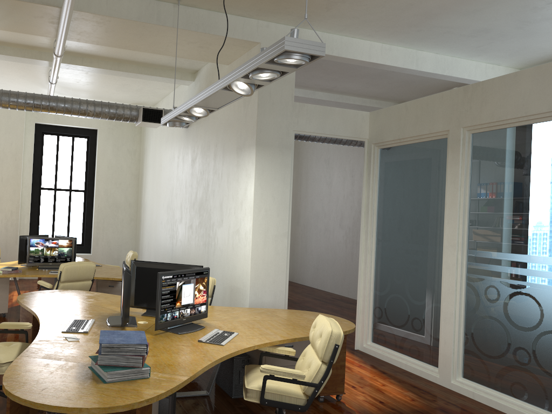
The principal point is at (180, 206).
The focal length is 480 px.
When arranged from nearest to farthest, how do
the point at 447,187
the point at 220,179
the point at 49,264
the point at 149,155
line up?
1. the point at 447,187
2. the point at 220,179
3. the point at 49,264
4. the point at 149,155

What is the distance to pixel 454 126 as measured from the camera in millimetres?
5485

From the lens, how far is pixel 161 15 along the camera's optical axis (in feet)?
19.5

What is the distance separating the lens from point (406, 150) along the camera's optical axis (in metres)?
6.28

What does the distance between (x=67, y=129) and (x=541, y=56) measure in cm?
993

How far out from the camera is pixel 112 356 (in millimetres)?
3070

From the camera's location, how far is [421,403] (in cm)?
489

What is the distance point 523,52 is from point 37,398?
26.3 ft

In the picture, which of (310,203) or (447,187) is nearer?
(447,187)

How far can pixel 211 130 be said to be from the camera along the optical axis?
7.91m

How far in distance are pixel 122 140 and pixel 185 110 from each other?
802cm

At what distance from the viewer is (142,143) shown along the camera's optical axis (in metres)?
12.7

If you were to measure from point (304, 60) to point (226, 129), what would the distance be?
4190 mm

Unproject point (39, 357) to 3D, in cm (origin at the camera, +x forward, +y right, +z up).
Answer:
(340, -101, -107)

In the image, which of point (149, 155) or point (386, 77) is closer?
point (386, 77)

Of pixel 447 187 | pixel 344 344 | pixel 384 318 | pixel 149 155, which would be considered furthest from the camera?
pixel 149 155

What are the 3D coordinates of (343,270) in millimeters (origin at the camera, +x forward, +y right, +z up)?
(11829, 4024, -1581)

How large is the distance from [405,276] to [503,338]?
1428mm

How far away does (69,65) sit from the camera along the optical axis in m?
8.28

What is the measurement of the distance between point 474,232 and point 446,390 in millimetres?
1781

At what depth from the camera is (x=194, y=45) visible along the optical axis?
259 inches

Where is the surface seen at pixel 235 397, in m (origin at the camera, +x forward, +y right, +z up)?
(4.78, 0.55, -1.90)

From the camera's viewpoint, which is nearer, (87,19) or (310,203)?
(87,19)
